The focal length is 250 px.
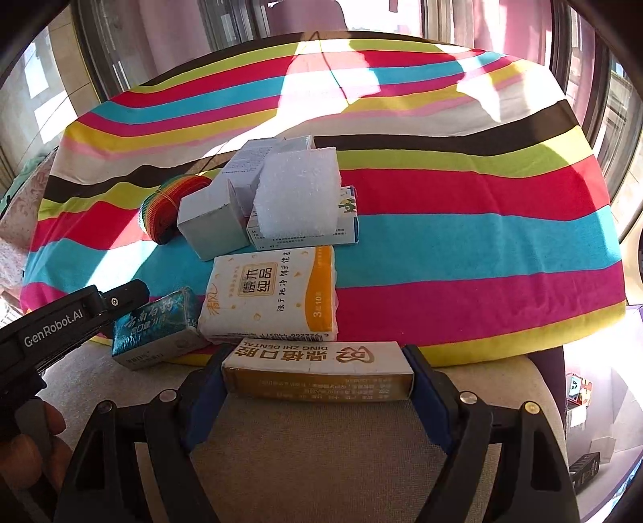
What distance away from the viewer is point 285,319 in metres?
0.116

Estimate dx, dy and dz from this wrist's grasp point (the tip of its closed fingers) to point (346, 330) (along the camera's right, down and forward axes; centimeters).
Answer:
(1.5, -0.6, 0.8)

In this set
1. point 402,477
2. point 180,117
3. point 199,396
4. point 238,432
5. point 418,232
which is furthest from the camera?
point 180,117

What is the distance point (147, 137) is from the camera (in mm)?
332

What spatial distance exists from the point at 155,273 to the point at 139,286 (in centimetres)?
6.3

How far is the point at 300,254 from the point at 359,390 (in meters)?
0.077

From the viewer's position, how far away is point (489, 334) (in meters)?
0.123

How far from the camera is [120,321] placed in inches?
4.97

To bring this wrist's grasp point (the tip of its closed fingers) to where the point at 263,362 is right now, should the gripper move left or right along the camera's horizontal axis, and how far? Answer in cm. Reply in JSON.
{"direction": "left", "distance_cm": 2.2}

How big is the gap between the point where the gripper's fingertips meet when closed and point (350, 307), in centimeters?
3.0

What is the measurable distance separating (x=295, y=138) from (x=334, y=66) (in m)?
0.346

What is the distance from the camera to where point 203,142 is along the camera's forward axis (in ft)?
1.066

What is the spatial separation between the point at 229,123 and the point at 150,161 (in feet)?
0.480

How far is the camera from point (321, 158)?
0.482 feet

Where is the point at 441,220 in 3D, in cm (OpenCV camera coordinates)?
(9.9, -4.5, 17.7)

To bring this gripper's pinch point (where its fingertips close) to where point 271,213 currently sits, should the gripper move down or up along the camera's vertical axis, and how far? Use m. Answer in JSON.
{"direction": "up", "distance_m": 0.073}

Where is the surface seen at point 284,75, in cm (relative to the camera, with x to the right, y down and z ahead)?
(-6.5, -39.2, 36.6)

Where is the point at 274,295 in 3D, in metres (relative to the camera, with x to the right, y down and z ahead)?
(-0.021, 0.010, 0.123)

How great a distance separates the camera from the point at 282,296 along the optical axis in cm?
12.2

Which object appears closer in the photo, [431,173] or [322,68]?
[431,173]

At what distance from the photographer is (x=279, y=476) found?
0.095 meters

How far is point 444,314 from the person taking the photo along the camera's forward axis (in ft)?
0.443

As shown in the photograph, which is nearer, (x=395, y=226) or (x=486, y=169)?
(x=395, y=226)

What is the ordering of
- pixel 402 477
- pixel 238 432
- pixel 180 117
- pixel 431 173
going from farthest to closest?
1. pixel 180 117
2. pixel 431 173
3. pixel 238 432
4. pixel 402 477

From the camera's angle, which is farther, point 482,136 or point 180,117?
point 180,117

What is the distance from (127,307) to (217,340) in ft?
0.200
